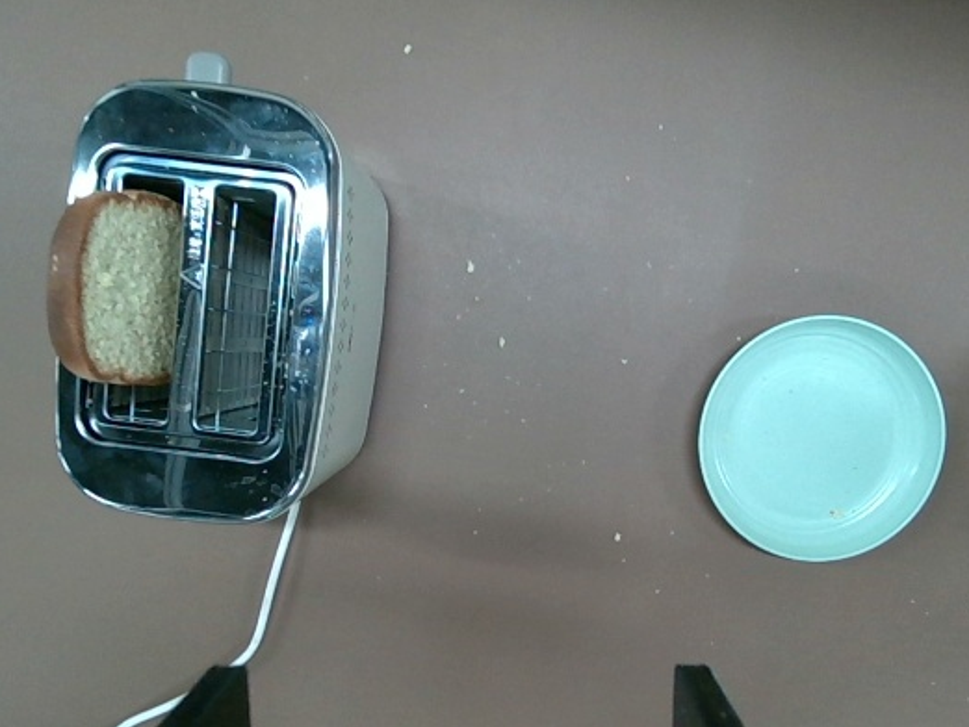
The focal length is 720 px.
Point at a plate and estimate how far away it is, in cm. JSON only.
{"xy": [823, 418], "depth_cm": 58.6}
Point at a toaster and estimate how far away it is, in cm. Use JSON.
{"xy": [262, 414], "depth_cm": 41.1}
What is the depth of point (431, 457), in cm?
59.7
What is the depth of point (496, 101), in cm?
57.2
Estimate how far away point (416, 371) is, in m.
0.591
